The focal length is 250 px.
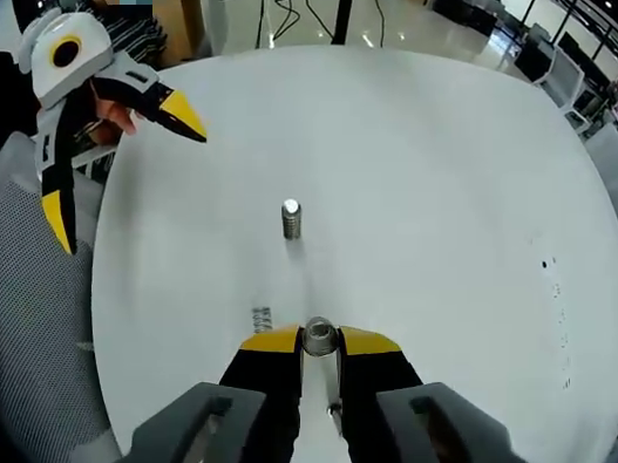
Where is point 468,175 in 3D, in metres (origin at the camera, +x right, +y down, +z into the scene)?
(0.219, -0.077, 0.287)

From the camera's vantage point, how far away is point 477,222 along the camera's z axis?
255 mm

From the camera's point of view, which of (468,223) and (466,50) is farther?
(466,50)

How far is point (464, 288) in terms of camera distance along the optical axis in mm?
219

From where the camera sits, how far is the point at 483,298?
214 mm

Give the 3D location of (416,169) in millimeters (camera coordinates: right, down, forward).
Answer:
(133, -77, 281)

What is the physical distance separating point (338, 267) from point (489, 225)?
207mm

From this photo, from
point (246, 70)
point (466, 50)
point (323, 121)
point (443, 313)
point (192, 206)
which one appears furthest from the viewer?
point (466, 50)

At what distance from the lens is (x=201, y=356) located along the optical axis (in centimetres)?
18.1

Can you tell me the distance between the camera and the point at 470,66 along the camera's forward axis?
1.333ft

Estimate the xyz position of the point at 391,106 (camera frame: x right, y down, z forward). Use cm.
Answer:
(12.2, -18.7, 32.5)

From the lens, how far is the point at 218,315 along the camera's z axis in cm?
19.8

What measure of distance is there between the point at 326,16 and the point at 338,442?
1.972m

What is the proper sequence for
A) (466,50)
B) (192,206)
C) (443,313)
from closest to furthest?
(443,313) → (192,206) → (466,50)

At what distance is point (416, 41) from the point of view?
1.631 metres

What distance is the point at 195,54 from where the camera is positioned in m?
1.400

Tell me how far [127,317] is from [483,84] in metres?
0.730

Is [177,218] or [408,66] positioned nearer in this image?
[177,218]

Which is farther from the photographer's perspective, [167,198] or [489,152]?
[489,152]

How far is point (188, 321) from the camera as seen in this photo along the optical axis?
193mm

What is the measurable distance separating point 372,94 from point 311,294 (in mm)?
307

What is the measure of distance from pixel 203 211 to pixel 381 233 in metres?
0.182

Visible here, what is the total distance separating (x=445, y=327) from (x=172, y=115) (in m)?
0.297
